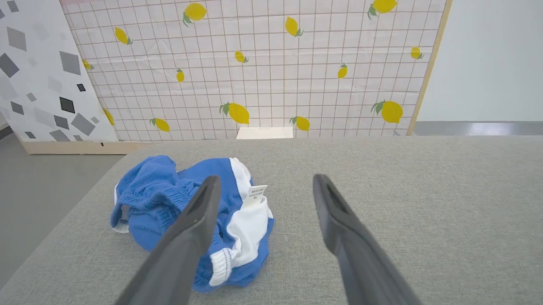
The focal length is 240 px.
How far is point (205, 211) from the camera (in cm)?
9.3
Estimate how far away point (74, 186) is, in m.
0.996
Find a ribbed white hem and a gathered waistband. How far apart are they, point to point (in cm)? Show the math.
Ribbed white hem: at (220, 259), depth ≈ 18.7 cm
Gathered waistband: at (161, 196), depth ≈ 22.5 cm
Gap in the image plane ≈ 7.5 cm
Depth gap = 22.5 − 18.7 = 3.8 cm
Straight-line distance = √(gap in the image plane² + depth gap²) = √(7.5² + 3.8²) = 8.4 cm
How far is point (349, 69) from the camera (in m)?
0.822
